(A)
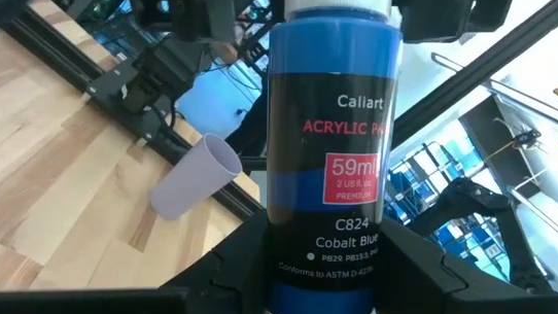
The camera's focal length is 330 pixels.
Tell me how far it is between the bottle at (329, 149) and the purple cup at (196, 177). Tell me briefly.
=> Roughly 42.4 centimetres in a straight line.
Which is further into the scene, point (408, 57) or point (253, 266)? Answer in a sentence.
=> Point (408, 57) lies farther out.
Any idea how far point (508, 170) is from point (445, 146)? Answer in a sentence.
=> That's roughly 85.6 centimetres.
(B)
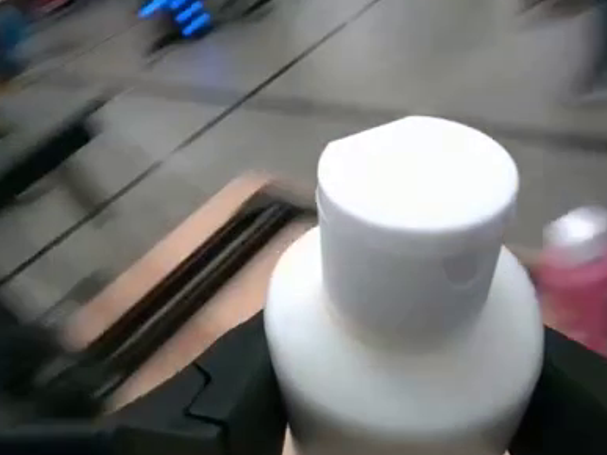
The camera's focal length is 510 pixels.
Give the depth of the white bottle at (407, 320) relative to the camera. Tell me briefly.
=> Around 7.0 centimetres.
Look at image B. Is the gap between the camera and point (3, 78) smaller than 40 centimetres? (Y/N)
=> N
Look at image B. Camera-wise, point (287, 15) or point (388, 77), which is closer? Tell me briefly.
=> Going with point (388, 77).
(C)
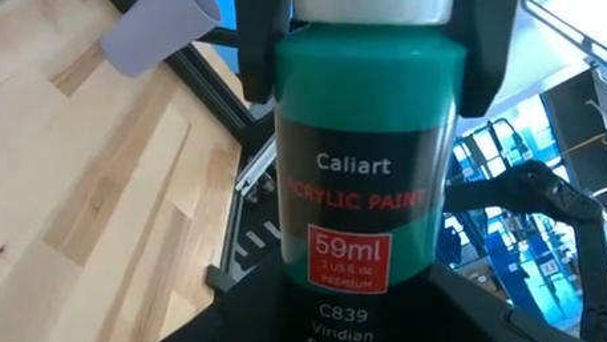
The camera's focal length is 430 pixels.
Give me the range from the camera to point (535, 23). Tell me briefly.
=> Roughly 379.2 centimetres.
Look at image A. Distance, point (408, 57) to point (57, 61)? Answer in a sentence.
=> The distance is about 446.8 centimetres.
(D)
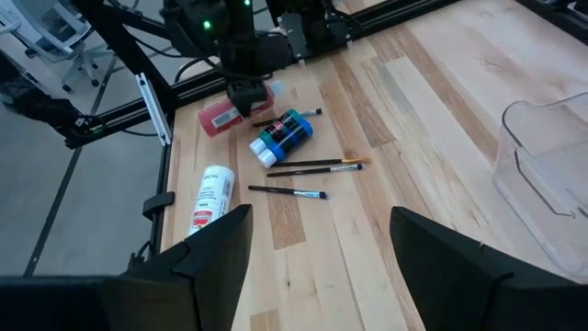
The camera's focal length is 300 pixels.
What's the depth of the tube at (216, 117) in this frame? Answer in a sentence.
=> The camera is 52.7 centimetres from the tube at (216, 117).
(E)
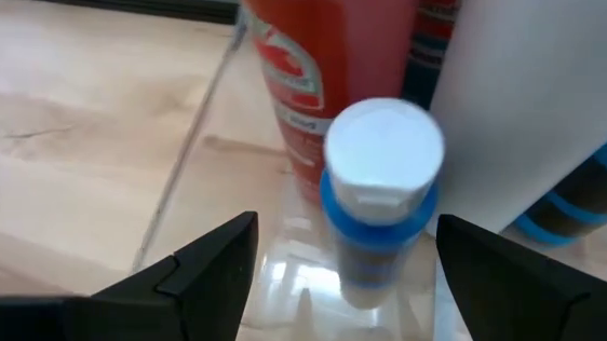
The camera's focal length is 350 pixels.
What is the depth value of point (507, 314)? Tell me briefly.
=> Estimated at 7.2 centimetres.
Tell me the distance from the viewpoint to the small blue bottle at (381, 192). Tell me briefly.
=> About 7.6 centimetres.
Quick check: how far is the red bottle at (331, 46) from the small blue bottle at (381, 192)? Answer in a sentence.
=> The distance is about 3.8 centimetres.
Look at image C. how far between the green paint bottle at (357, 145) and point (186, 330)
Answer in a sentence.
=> It comes to 3.9 centimetres.
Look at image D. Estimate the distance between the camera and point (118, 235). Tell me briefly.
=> Around 168.0 centimetres.
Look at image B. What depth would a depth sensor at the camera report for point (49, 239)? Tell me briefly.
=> About 278.0 centimetres from the camera.
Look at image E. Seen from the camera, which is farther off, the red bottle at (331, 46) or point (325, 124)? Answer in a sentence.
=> Point (325, 124) is the farther one.
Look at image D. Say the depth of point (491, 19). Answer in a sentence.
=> I'd estimate 55.0 centimetres.
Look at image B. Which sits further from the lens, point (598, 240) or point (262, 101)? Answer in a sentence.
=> That would be point (262, 101).
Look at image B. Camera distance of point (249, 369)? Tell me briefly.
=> Depth: 7.4 centimetres.
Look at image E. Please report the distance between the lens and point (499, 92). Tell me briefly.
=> Roughly 8.0 centimetres.
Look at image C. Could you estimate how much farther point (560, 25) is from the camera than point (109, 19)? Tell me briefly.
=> 301.4 centimetres farther.
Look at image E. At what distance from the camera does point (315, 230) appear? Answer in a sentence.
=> It's about 18.1 centimetres away.
